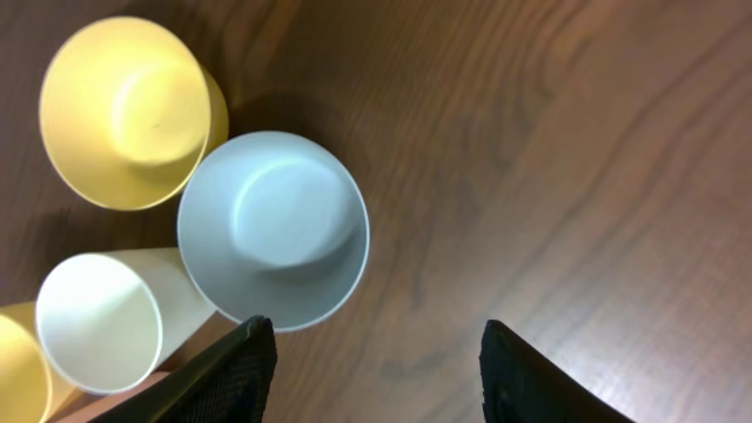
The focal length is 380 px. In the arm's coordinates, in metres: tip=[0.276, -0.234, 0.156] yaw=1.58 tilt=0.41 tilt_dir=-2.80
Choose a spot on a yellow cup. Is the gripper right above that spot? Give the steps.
Yellow cup: pixel (134, 107)
Going straight down, the gripper lands at: (408, 251)
Error right in the picture: about -0.204 m
Error up in the picture: about 0.103 m
Picture right, in the arm's axes = (cos(yaw), sin(yaw)) = (cos(1.58), sin(1.58)) = (-0.009, 1.000)
Picture up, in the arm's axes = (-sin(yaw), cos(yaw)) = (-1.000, -0.009)
Move = error right * picture right + error up * picture up = -0.204 * (-0.009, 1.000) + 0.103 * (-1.000, -0.009) = (-0.101, -0.205) m
New position = tip + move = (0.276, -0.234) + (-0.101, -0.205) = (0.175, -0.439) m
Length of the move = sqrt((-0.101)^2 + (-0.205)^2) = 0.229 m
Lined up (within 0.02 m)? 0.229 >= 0.02, so no
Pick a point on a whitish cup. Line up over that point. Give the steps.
Whitish cup: pixel (121, 306)
Going straight down, the gripper lands at: (408, 251)
Error right in the picture: about -0.191 m
Error up in the picture: about -0.038 m
Picture right, in the arm's axes = (cos(yaw), sin(yaw)) = (cos(1.58), sin(1.58)) = (-0.009, 1.000)
Picture up, in the arm's axes = (-sin(yaw), cos(yaw)) = (-1.000, -0.009)
Move = error right * picture right + error up * picture up = -0.191 * (-0.009, 1.000) + (-0.038) * (-1.000, -0.009) = (0.040, -0.191) m
New position = tip + move = (0.276, -0.234) + (0.040, -0.191) = (0.316, -0.425) m
Length of the move = sqrt(0.040^2 + (-0.191)^2) = 0.195 m
Lined up to begin with (within 0.02 m)? 0.195 >= 0.02, so no
